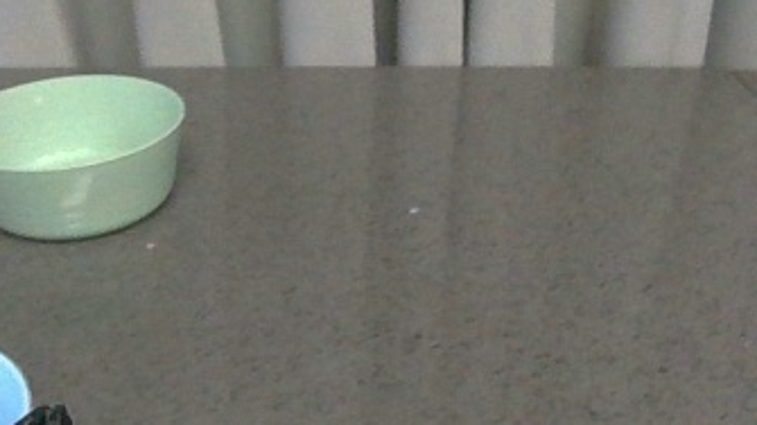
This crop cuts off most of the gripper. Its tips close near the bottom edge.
From the tips of the fingers, how far forward along the approach axis is the green bowl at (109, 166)?
29.7 cm.
What's the left-right separation from the fingertips to the green bowl?
11.6 cm to the left.
